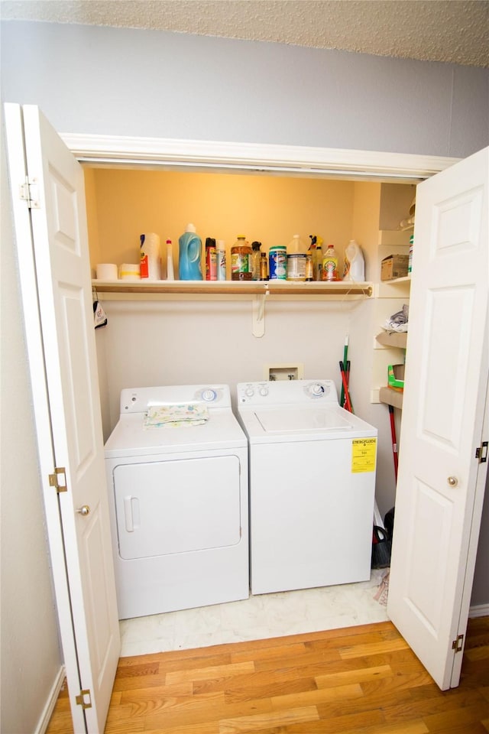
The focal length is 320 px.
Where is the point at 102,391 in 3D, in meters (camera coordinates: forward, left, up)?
(2.11, 0.92, -0.16)

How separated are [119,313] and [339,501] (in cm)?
181

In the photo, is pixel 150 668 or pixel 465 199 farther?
pixel 150 668

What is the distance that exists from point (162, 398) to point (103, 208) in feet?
4.29

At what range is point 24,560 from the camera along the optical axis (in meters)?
1.15

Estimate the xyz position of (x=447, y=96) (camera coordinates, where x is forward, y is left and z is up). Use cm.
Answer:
(131, -82, 110)

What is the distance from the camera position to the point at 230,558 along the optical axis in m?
1.75

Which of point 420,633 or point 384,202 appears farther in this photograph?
point 384,202

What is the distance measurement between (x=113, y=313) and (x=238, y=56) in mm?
1537

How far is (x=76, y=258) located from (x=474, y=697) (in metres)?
2.33

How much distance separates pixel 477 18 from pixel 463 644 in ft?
7.66

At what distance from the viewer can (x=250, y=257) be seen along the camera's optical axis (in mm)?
2102

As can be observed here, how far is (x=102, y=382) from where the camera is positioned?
210 centimetres

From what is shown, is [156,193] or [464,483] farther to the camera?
[156,193]

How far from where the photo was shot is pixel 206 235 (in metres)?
2.27

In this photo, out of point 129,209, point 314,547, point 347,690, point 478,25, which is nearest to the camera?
point 478,25

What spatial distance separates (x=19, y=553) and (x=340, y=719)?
1.38m

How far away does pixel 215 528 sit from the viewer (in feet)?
5.59

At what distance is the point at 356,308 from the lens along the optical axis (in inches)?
92.5

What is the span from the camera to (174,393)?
216 centimetres

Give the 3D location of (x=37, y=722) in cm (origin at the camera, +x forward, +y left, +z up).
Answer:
(119, 76, -131)

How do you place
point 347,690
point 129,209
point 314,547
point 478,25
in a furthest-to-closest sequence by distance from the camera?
point 129,209 → point 314,547 → point 347,690 → point 478,25

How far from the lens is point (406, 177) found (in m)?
1.37
